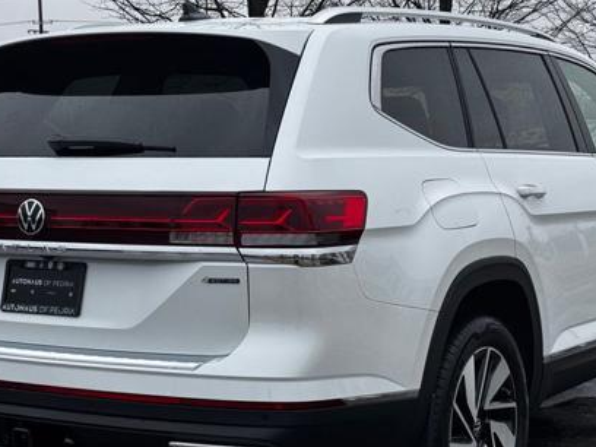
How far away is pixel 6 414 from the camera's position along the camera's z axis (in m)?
3.69

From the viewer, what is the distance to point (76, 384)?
3.59 metres

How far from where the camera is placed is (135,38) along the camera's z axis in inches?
154

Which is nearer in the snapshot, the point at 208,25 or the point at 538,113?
the point at 208,25

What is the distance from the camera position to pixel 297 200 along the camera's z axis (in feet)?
11.2

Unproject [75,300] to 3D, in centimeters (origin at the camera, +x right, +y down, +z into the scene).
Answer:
(-68, 23, 367)

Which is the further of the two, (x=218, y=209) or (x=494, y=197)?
(x=494, y=197)

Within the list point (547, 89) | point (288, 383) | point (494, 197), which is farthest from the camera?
point (547, 89)

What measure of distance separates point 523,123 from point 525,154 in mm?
211

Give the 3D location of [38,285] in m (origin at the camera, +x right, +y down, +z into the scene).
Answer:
(-0.81, 0.19, 3.74)

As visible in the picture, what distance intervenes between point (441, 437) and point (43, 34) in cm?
192

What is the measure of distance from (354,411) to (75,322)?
0.89 metres

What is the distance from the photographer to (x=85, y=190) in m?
3.63

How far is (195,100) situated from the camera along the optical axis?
3.70m

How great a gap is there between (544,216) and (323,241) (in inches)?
54.9

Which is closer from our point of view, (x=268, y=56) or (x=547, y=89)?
(x=268, y=56)

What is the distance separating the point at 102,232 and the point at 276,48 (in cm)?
78

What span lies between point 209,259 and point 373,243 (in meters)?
0.49

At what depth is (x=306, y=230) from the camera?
3.42 m

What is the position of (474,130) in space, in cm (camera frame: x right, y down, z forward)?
(64, -34, 439)

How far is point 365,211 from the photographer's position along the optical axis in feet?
11.7

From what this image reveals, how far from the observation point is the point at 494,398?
14.1 ft

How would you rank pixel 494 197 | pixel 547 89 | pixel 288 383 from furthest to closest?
pixel 547 89
pixel 494 197
pixel 288 383
